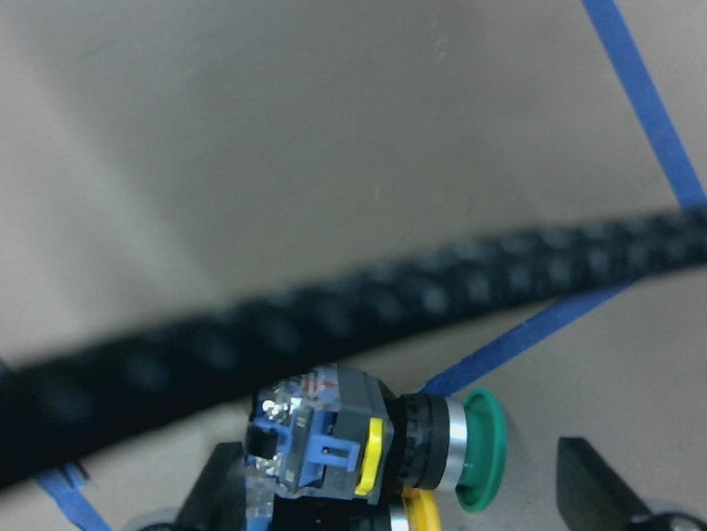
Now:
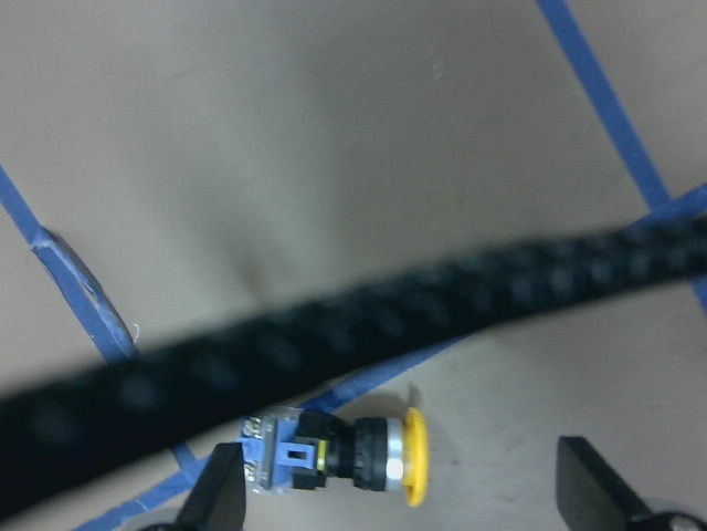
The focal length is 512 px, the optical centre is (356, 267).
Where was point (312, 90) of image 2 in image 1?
[278, 73]
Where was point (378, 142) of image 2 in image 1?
[367, 141]
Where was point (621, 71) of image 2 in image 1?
[658, 51]
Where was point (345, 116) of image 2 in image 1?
[323, 108]
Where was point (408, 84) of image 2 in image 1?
[404, 66]
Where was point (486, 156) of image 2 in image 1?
[502, 157]
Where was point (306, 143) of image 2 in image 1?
[273, 143]
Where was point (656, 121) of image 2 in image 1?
[696, 111]
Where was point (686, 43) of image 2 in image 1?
out of view
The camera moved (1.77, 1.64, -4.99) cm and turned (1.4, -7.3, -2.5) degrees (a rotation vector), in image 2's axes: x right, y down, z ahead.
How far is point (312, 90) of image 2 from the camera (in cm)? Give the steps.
Match in image 1: (278, 73)
Lens distortion: small
Without the rotation = (278, 73) rotated by (-1.4, 7.3, 2.5) degrees = (352, 87)
Parallax in x = 352 − 312 = 40 px
Pixels from centre = 352 − 356 = -4 px
Depth = (focal length × move right − pixels from centre × move ahead) ÷ parallax = (512 × 1.77 − (-4) × (-4.99)) ÷ 40 = (906.24 − 19.96) ÷ 40 = 886.28 ÷ 40 = 22.2 cm
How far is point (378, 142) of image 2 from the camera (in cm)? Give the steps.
Match in image 1: (367, 141)
Lens distortion: small
Without the rotation = (367, 141) rotated by (-1.4, 7.3, 2.5) degrees = (438, 155)
Parallax in x = 438 − 378 = 60 px
Pixels from centre = 438 − 356 = 82 px
Depth = (focal length × move right − pixels from centre × move ahead) ÷ parallax = (512 × 1.77 − 82 × (-4.99)) ÷ 60 = (906.24 − (-409.18)) ÷ 60 = 1315.42 ÷ 60 = 21.9 cm
